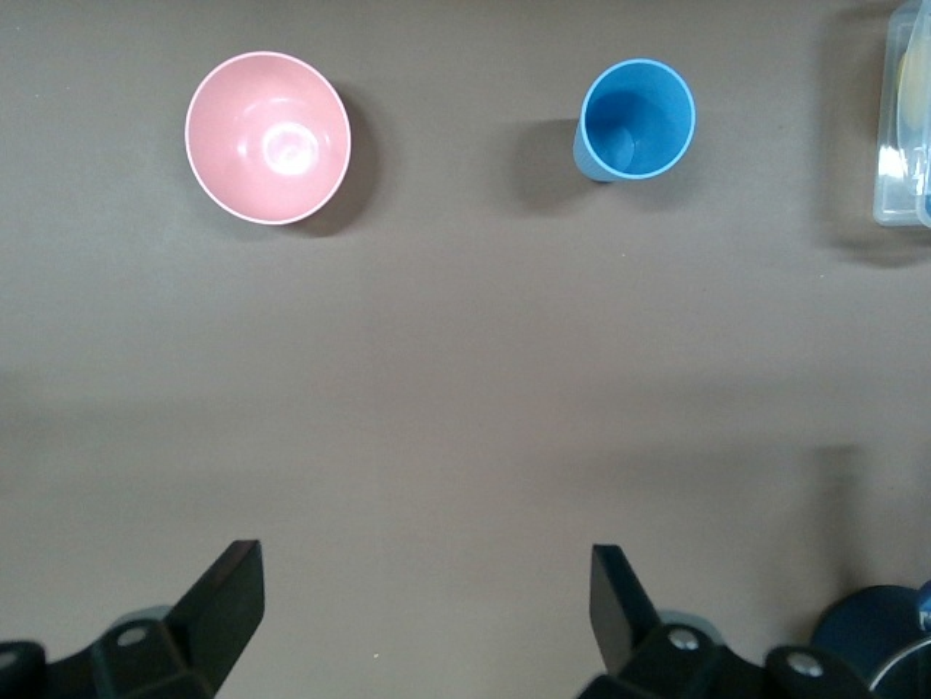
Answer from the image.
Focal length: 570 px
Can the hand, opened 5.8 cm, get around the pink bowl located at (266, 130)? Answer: no
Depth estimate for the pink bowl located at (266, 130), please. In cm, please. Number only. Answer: 49.8
